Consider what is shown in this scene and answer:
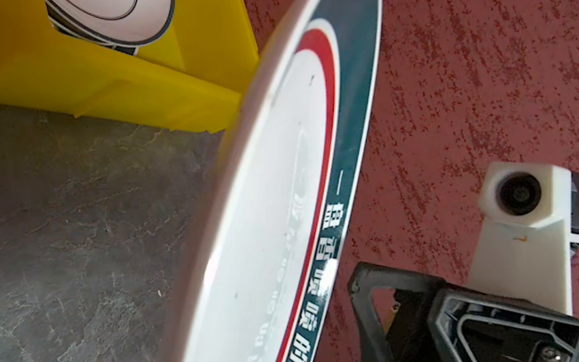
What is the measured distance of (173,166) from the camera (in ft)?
1.656

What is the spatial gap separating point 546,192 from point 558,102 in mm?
417

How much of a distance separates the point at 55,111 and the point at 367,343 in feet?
0.911

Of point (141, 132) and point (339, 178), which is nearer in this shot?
point (339, 178)

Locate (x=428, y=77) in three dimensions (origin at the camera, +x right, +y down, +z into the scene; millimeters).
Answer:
(169, -126, 693)

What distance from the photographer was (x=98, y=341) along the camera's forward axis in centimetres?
32.0

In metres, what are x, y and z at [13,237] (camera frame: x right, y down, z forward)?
(-0.185, 0.036, 0.273)

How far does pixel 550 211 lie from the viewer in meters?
0.281

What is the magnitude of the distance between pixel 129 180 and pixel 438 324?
0.296 metres

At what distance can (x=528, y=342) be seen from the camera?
24.4 cm

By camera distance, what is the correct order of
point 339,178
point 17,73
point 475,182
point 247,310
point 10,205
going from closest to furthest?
point 247,310
point 339,178
point 17,73
point 10,205
point 475,182

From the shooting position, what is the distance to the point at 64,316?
0.296 metres

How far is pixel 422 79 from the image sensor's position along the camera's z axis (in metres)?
0.696

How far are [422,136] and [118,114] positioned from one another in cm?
43.9

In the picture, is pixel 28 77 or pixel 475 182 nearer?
pixel 28 77

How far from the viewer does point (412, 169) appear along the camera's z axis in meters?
0.701

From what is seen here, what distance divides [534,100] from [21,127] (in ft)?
1.946

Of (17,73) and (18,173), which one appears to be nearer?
(17,73)

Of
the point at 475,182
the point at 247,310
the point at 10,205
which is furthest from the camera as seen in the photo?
the point at 475,182

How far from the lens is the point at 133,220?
0.404m

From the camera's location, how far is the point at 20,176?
0.294m

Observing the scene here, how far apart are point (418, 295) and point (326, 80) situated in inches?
5.77

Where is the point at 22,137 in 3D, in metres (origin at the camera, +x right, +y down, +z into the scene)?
(-0.198, -0.032, 0.305)
